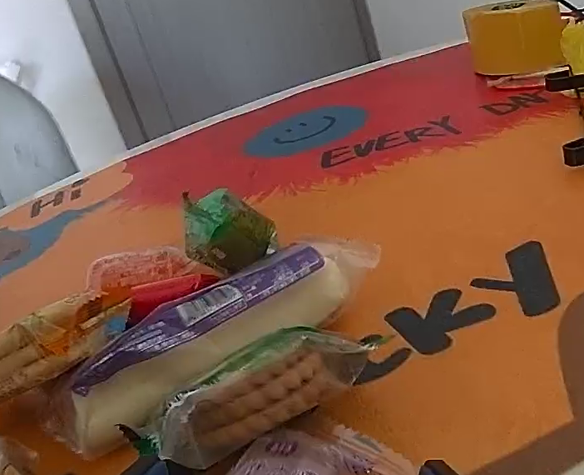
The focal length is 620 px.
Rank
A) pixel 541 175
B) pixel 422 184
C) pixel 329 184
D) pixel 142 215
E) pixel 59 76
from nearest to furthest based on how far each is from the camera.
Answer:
pixel 541 175 → pixel 422 184 → pixel 329 184 → pixel 142 215 → pixel 59 76

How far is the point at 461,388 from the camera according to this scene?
193 millimetres

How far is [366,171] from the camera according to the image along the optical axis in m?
0.360

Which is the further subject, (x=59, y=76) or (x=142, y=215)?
(x=59, y=76)

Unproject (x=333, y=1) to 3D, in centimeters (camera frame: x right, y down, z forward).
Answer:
(13.0, -75.9, 189.2)

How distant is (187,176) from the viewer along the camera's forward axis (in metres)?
0.446

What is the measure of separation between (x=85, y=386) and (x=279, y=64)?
6.061ft

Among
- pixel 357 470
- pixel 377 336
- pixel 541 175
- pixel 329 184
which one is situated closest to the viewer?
pixel 357 470

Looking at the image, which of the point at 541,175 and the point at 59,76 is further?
the point at 59,76

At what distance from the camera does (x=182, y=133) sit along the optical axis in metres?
0.552

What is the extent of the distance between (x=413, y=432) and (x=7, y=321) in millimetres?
255

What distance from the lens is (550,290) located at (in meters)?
0.222

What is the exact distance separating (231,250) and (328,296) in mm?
70

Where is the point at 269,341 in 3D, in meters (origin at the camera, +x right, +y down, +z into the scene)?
(-0.006, 0.030, 0.181)

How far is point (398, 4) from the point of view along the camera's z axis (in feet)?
5.414

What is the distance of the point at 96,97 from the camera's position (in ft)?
6.017

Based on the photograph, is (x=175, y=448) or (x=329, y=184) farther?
(x=329, y=184)

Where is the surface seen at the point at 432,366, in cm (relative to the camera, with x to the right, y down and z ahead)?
(4.8, 4.3, 20.6)

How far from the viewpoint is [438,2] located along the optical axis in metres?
1.405

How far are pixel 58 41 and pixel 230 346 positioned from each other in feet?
5.888

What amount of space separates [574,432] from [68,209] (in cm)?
40.9

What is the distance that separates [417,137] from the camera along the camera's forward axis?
0.386 m

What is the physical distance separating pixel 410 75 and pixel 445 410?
383 millimetres
